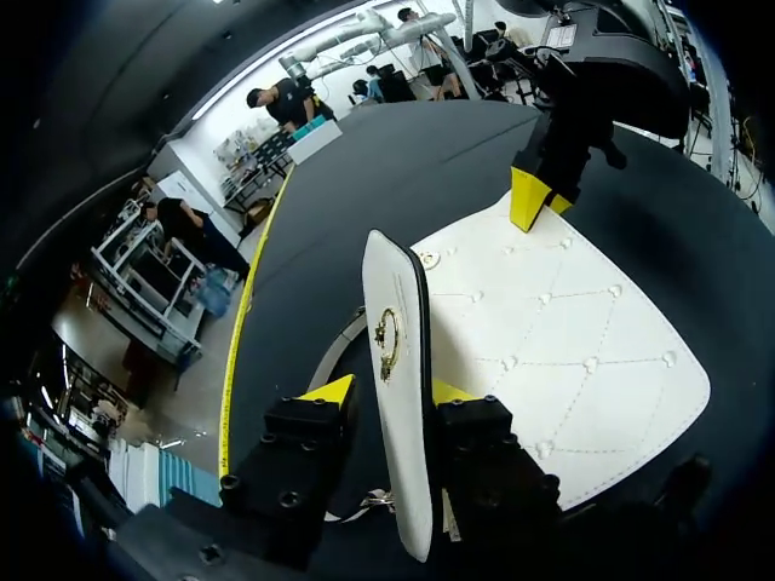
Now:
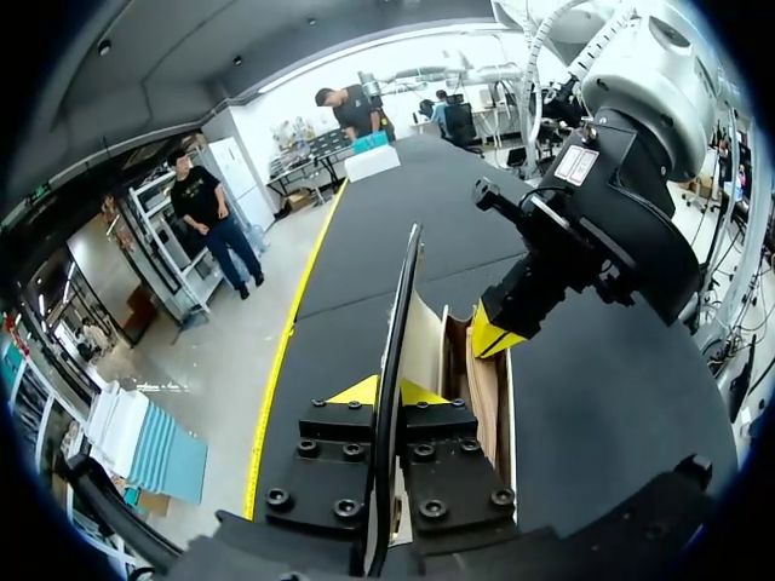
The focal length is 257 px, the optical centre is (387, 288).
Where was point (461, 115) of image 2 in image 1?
[396, 83]
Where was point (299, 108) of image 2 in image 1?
[236, 123]
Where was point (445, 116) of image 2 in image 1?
[380, 90]
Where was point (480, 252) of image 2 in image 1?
[439, 154]
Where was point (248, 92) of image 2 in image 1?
[183, 122]
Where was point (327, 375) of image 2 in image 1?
[290, 332]
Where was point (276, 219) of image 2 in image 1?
[242, 237]
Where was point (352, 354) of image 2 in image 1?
[316, 296]
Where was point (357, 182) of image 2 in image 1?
[304, 162]
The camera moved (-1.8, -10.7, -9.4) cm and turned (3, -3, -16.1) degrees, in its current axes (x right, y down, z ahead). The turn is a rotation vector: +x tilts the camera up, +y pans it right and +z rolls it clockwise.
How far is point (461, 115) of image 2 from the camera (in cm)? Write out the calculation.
In image 1: (396, 83)
Lens distortion: too large to triangulate
Estimated depth ≈ 393.9 cm
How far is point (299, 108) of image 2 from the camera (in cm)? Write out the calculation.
In image 1: (236, 123)
Lens distortion: too large to triangulate
Estimated depth ≈ 441.6 cm
